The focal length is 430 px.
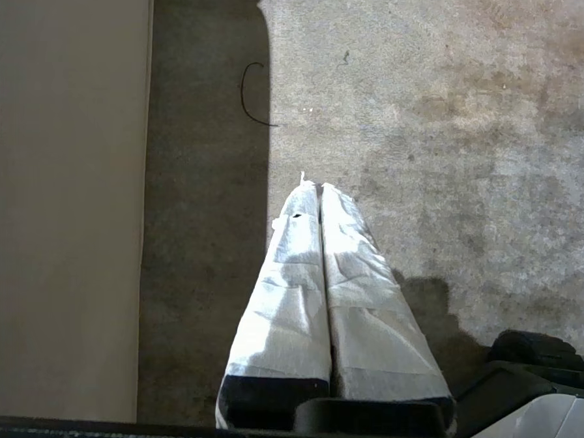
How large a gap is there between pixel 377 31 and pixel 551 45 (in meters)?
0.248

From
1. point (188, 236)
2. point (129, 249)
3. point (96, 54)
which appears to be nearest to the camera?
point (96, 54)

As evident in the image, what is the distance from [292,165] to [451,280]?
0.919 ft

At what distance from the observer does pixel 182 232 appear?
59.6 cm

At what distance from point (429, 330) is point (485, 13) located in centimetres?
45.9

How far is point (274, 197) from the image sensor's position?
1.968ft

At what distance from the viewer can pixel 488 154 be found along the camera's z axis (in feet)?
1.999

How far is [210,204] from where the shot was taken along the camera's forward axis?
1.958 feet

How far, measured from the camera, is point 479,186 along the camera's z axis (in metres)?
0.609

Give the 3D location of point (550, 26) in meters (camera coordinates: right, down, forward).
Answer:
(0.367, -0.274, 0.610)

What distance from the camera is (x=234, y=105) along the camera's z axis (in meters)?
0.598

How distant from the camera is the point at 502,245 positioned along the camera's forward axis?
611mm

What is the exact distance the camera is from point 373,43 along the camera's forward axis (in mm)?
604

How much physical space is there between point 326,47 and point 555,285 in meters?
0.473

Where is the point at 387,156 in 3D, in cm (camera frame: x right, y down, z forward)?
(13.5, -8.8, 60.6)

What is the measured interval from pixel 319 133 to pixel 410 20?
0.681 ft

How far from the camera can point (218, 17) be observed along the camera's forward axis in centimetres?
59.7

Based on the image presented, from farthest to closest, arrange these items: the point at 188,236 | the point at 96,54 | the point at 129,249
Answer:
1. the point at 188,236
2. the point at 129,249
3. the point at 96,54

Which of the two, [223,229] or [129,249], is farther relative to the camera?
[223,229]

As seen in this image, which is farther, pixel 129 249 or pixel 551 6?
pixel 551 6

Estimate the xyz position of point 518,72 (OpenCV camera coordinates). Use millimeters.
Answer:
(322, -208, 609)

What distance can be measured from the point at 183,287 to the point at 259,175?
0.634 feet
